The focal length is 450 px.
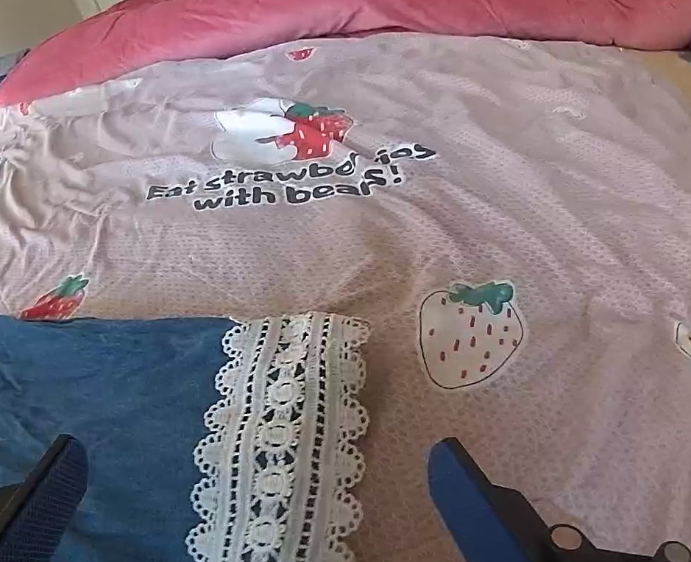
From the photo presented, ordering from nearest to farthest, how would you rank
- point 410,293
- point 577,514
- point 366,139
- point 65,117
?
point 577,514 → point 410,293 → point 366,139 → point 65,117

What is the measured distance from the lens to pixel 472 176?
0.31m

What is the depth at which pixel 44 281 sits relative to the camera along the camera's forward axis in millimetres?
323

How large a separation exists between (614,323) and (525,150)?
16.7 centimetres

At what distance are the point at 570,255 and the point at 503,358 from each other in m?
0.09

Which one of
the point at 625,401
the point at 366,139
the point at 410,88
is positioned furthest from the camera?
the point at 410,88

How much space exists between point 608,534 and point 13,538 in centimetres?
19.1

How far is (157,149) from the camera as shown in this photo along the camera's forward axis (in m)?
0.45

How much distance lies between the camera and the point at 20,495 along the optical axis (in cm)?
6.6

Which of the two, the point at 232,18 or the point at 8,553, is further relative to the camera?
the point at 232,18

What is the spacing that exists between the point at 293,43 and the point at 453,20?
0.24m

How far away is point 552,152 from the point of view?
1.043 ft

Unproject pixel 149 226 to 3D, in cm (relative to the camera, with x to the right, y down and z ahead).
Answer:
(-15.9, -4.7, 34.4)

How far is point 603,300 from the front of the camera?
0.22 meters

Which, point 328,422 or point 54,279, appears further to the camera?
point 54,279

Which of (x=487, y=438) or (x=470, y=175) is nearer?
(x=487, y=438)

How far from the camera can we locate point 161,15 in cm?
67.5

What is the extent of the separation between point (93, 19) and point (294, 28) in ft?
1.98

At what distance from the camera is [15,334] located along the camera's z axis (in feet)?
0.77

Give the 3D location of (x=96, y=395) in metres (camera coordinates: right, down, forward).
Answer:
(-0.127, 0.058, 0.202)

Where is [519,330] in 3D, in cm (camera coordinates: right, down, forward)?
(8.8, 2.3, 21.4)

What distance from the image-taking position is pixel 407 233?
0.912 feet

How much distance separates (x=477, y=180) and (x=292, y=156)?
16.6 centimetres
